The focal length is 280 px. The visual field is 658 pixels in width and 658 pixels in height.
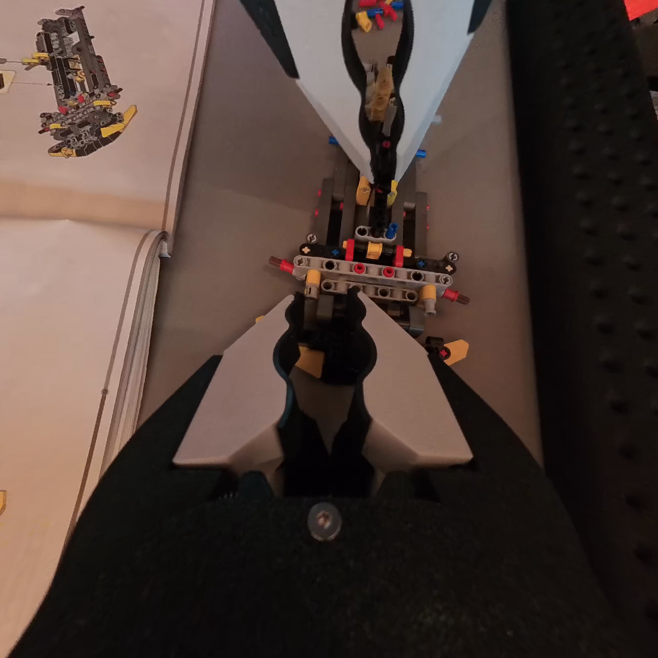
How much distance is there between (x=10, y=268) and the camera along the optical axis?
0.151 m

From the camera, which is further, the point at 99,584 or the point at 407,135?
the point at 407,135

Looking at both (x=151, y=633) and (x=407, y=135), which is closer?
(x=151, y=633)

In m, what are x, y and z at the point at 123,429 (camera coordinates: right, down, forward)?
(-0.107, 0.052, 0.144)

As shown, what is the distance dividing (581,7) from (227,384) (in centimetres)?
41.5

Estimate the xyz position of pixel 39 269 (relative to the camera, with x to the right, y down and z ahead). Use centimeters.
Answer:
(-16.0, -3.3, 15.3)

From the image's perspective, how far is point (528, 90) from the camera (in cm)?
22.0

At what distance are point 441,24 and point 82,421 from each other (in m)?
0.225

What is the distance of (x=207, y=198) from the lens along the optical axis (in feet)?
0.617

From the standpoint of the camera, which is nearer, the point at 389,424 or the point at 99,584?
the point at 99,584

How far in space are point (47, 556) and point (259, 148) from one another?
10.27 inches

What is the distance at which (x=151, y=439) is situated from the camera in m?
0.068

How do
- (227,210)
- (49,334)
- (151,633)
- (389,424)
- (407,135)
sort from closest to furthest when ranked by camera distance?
1. (151,633)
2. (389,424)
3. (407,135)
4. (49,334)
5. (227,210)

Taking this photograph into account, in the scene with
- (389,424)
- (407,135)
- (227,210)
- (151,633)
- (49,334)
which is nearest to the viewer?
(151,633)

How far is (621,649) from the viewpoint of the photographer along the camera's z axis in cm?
4.0

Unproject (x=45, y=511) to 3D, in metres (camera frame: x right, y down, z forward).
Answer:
(-0.135, 0.087, 0.132)

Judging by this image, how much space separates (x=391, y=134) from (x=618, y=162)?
179 millimetres

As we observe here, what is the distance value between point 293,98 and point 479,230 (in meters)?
0.175

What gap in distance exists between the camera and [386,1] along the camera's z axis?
25.0 cm

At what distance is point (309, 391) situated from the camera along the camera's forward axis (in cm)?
15.7

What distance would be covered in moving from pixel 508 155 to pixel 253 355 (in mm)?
250

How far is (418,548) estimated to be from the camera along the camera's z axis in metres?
0.046

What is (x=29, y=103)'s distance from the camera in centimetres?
19.8
